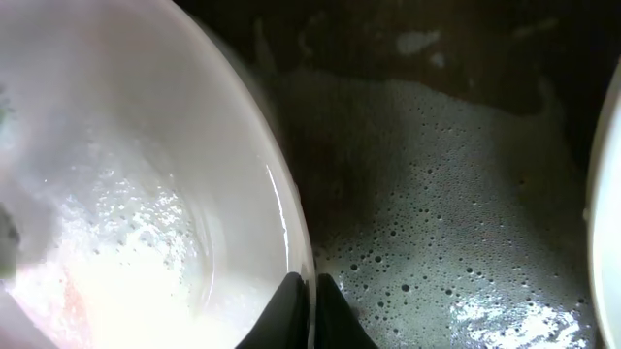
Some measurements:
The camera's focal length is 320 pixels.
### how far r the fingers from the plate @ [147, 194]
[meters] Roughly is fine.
about 0.07 meters

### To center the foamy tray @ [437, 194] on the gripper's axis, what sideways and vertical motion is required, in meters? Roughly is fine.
right: 0.04 meters; up: 0.03 meters

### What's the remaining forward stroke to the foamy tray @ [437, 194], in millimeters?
about 10 millimeters

